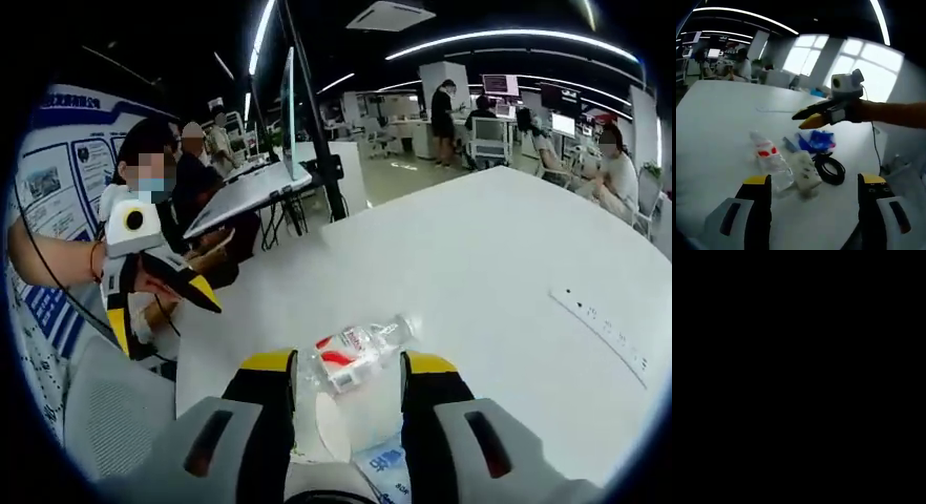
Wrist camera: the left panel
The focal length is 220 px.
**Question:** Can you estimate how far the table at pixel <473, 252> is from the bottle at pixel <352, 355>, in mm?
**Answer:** 286 millimeters

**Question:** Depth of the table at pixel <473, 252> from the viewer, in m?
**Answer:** 0.347 meters

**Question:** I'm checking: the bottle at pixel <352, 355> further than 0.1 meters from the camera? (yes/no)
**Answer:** Yes

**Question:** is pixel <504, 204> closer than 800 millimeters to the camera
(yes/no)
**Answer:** Yes

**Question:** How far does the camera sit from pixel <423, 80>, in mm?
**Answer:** 3854 millimeters

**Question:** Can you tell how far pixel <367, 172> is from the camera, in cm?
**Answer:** 360.9 centimeters

